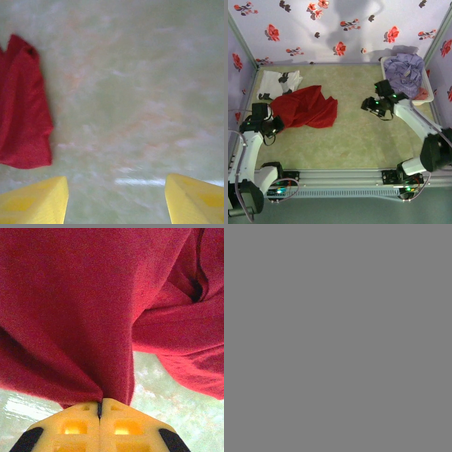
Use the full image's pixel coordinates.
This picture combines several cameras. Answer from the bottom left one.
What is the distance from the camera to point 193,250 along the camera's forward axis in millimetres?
222

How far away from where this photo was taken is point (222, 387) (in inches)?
10.86

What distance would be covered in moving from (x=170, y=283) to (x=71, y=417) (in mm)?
180

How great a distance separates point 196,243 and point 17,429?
29.0 cm

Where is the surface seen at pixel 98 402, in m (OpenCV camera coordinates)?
(-0.007, 0.029, 0.085)

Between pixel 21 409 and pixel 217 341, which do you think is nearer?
pixel 21 409

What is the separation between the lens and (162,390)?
0.257 metres

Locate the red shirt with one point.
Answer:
(65, 298)

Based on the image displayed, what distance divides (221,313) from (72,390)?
226 millimetres

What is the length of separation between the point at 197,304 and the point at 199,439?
219 mm

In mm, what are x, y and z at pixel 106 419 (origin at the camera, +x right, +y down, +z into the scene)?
(-2, 30, 70)

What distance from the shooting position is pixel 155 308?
203 millimetres

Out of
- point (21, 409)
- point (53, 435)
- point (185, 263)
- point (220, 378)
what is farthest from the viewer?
point (220, 378)

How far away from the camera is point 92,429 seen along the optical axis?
0.063m

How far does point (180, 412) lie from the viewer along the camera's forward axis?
27.8cm

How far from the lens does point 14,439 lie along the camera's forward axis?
181 mm

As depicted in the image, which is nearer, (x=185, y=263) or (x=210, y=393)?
(x=185, y=263)

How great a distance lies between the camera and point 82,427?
72mm
